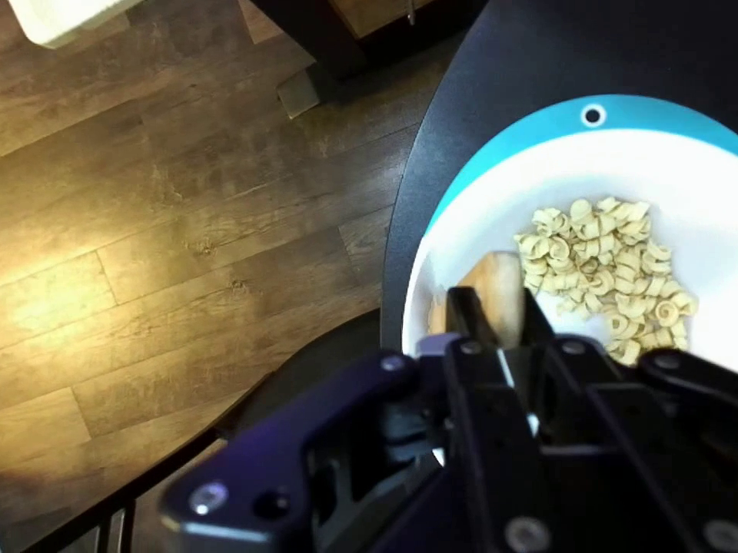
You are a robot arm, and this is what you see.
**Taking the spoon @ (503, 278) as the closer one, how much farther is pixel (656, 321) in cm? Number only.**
31.4

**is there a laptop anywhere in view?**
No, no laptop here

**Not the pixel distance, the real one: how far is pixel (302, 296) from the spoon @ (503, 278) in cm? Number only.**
121.4

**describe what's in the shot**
A dark gripper holds a tan wooden-looking piece over a white bowl with a teal rim and curly pale pieces inside, on a black surface above a plank floor.

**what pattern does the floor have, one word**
woodgrain

